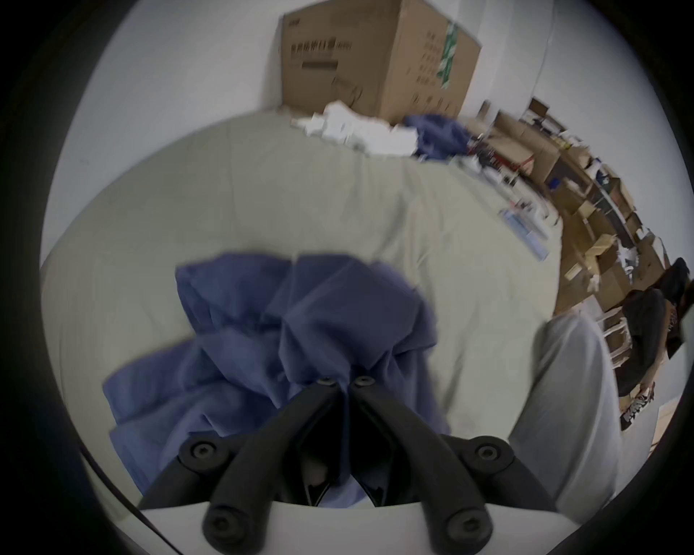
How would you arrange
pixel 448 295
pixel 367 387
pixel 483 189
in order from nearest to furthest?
pixel 367 387 < pixel 448 295 < pixel 483 189

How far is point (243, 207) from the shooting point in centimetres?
28.3

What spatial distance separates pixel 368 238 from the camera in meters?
0.270

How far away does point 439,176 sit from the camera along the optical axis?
0.404 m

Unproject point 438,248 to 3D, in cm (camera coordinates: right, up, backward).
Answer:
(13.2, 4.3, -27.6)

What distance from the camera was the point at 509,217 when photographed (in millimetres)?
364

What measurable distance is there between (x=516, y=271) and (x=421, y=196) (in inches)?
8.64

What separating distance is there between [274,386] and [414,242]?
245 millimetres

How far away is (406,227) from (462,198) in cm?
19.7

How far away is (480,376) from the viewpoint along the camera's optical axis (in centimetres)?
18.3

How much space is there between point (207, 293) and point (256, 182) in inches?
9.37

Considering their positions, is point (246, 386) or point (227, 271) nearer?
point (246, 386)

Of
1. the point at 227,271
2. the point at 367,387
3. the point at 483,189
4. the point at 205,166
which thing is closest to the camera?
the point at 367,387

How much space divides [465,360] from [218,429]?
0.837 ft

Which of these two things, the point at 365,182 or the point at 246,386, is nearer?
the point at 246,386

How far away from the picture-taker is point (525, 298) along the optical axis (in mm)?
248

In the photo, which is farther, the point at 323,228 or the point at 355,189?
the point at 355,189

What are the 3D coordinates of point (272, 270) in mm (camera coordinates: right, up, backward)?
(-73, 8, -191)

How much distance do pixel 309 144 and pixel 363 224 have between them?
1.013 feet

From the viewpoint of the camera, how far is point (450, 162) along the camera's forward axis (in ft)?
1.538

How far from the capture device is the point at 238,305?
0.174m

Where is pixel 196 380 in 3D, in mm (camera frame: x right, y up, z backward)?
(-143, -97, -144)

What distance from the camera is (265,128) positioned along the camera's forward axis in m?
0.490
